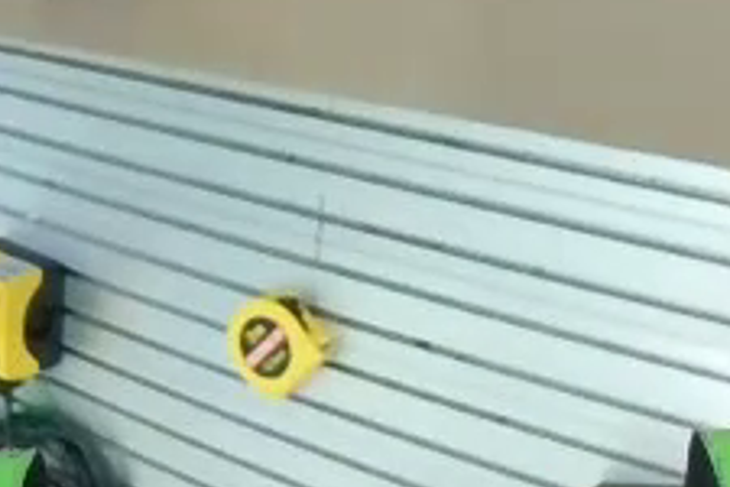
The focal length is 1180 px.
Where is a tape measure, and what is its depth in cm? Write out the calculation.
Position in the image: (274, 336)
Edges: (247, 306), (305, 381)
Size in the image = √((305 - 247)² + (381 - 306)²) = 95 px
Real size ≈ 5.7 cm
Distance from the camera = focal length × real size / size in the image = 1180 × 5.7 / 95 = 70.8 cm
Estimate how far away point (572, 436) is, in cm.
62.5
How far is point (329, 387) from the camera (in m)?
0.712
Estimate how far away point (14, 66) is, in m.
0.825
